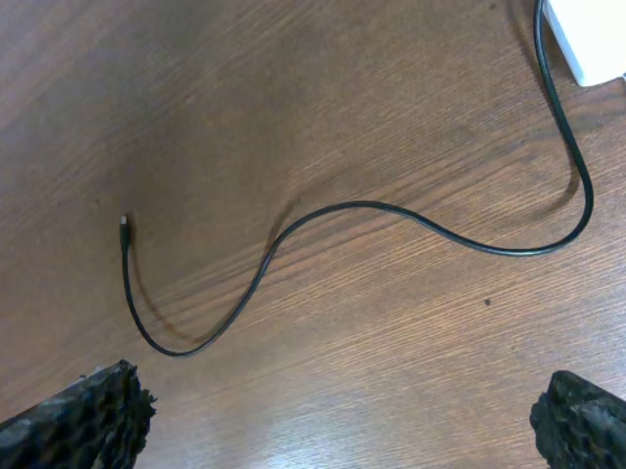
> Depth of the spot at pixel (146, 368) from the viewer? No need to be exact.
About 42 centimeters from the camera.
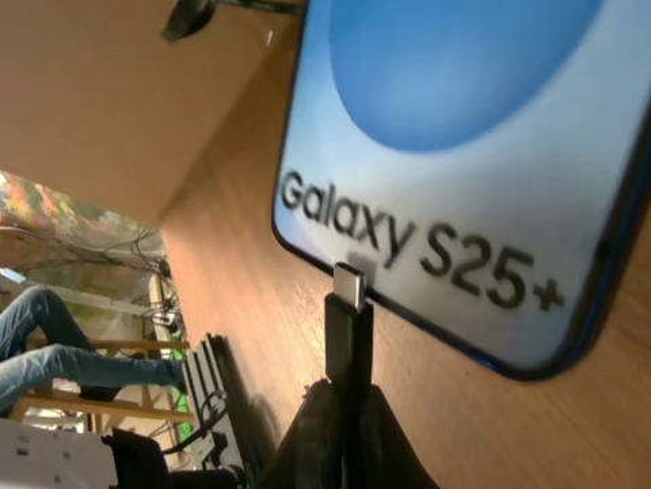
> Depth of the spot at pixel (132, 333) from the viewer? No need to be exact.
About 263 centimeters from the camera.
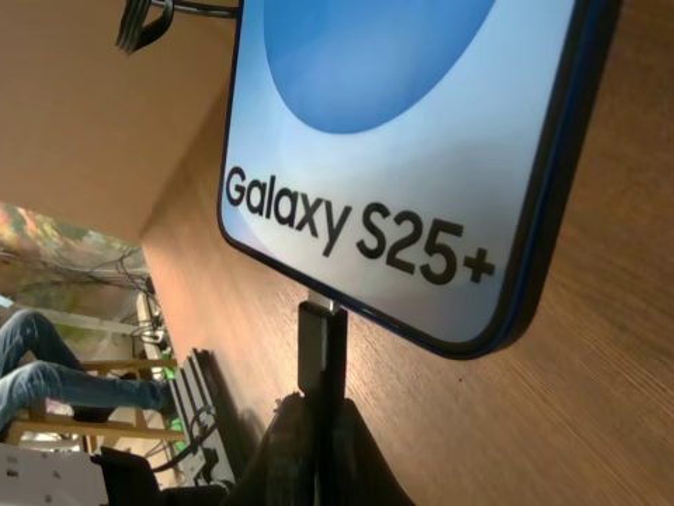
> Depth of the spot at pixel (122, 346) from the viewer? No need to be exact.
About 256 centimeters from the camera.
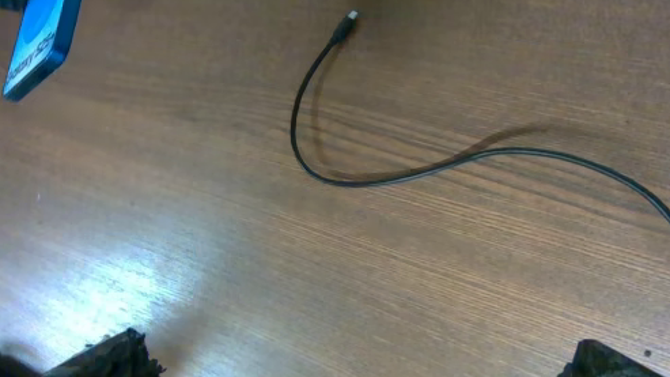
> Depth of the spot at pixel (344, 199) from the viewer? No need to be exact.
About 36 centimeters from the camera.
